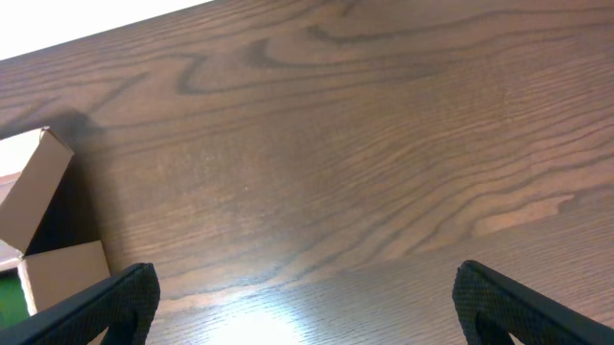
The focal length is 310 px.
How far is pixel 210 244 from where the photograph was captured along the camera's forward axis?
358mm

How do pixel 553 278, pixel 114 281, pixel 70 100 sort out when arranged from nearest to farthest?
pixel 114 281 → pixel 553 278 → pixel 70 100

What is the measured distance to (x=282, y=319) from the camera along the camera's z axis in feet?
1.149

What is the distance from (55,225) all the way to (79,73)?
18.5 cm

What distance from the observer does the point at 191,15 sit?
37.5 cm

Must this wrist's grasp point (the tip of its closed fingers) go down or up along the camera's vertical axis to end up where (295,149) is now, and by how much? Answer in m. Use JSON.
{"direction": "up", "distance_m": 0.061}

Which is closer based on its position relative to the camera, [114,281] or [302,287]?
[114,281]

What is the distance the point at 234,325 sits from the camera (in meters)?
0.351

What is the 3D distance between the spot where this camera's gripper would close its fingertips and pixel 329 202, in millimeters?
263

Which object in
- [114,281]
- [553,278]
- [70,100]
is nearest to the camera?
[114,281]

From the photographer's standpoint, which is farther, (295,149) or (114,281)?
(295,149)

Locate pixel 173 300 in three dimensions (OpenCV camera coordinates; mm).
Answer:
(-151, 149, 355)

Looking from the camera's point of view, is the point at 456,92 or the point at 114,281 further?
the point at 456,92

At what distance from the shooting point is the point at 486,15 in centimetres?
36.3

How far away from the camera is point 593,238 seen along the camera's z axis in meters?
0.345

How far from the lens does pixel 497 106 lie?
1.170 feet

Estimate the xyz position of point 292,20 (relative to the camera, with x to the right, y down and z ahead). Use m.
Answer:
(-0.014, -0.180, 0.370)

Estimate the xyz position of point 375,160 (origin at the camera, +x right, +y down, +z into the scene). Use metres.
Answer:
(0.082, -0.012, 0.357)

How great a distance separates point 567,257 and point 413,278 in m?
0.174

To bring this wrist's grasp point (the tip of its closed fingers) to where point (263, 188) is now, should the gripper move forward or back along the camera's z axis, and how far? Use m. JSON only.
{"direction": "forward", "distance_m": 0.265}

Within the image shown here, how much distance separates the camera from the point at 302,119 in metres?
0.363

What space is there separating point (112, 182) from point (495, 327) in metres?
0.398

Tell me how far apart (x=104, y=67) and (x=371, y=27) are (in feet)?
1.070

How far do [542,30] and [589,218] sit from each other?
222mm

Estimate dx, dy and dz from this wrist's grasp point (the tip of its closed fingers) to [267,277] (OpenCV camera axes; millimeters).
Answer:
(-42, 86, 259)

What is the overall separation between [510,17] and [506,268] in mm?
291

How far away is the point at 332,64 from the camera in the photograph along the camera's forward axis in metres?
0.366
